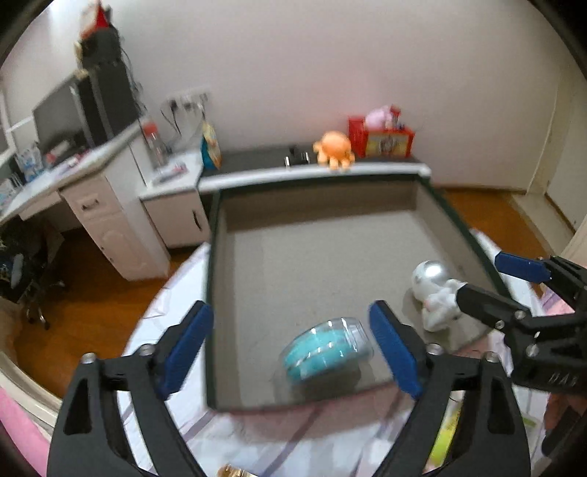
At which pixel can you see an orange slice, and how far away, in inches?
Not in view
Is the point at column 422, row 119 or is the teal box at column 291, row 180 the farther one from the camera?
Can't see any teal box
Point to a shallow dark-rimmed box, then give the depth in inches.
column 217, row 279, 8.1 inches
